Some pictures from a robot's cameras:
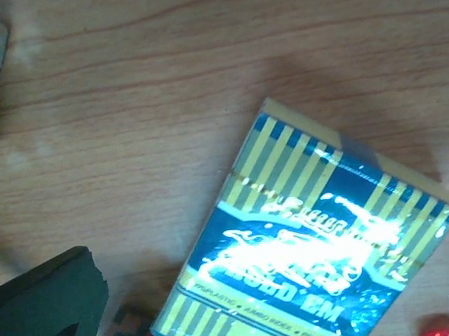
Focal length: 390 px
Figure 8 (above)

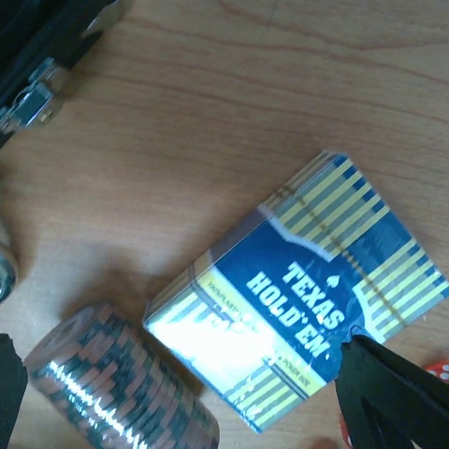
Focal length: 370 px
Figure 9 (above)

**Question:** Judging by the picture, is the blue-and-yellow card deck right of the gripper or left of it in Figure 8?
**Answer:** Right

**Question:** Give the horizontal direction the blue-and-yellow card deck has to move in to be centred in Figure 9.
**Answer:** Left

